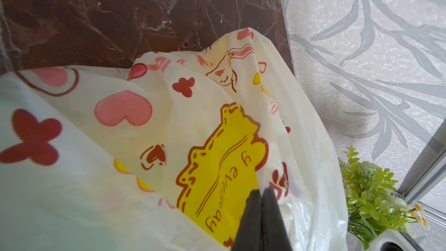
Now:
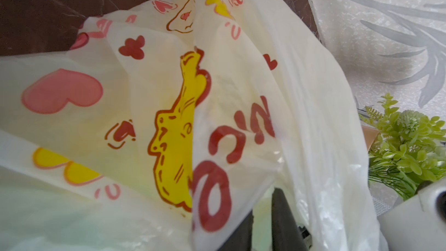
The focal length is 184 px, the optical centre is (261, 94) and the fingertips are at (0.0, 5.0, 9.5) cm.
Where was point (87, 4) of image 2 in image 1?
[127, 41]
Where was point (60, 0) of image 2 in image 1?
[107, 35]
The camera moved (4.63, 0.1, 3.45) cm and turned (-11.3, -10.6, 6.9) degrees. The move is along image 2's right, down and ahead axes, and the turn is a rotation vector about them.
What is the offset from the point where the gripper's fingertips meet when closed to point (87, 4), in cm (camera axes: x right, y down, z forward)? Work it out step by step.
Match in image 1: (127, 41)
Lens distortion: small
Corrected for the turn = (127, 41) rotated by (11.3, 10.6, -6.9) degrees = (160, 22)
Parallax in x = 160 - 87 = 73 px
Pixels from centre = 160 - 261 = -101 px
Depth = (focal length * move right - pixels from centre * move ahead) / parallax = (184 * 4.63 - (-101) * 3.45) / 73 = (851.92 - (-348.45)) / 73 = 1200.37 / 73 = 16.4 cm
Right of the camera ~ -15.5 cm
Down from the camera ~ -7.5 cm
Offset = (right, down, depth) - fingertips = (-15.5, -7.5, 16.4) - (0.0, 5.0, 9.5) = (-15.5, -12.5, 6.9) cm
If I closed now, would that point be between the fingertips? no
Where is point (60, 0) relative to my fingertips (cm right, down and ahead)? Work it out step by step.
Match in image 1: (107, 35)
Lens distortion: small
Corrected for the turn = (107, 35) rotated by (11.3, 10.6, -6.9) degrees = (142, 19)
Parallax in x = 142 - 60 = 82 px
Pixels from centre = 142 - 261 = -119 px
Depth = (focal length * move right - pixels from centre * move ahead) / parallax = (184 * 4.63 - (-119) * 3.45) / 82 = (851.92 - (-410.55)) / 82 = 1262.47 / 82 = 15.4 cm
Right of the camera ~ -16.9 cm
Down from the camera ~ -7.4 cm
Offset = (right, down, depth) - fingertips = (-16.9, -7.4, 15.4) - (0.0, 5.0, 9.5) = (-16.9, -12.4, 5.9) cm
If I closed now, would that point be between the fingertips? no
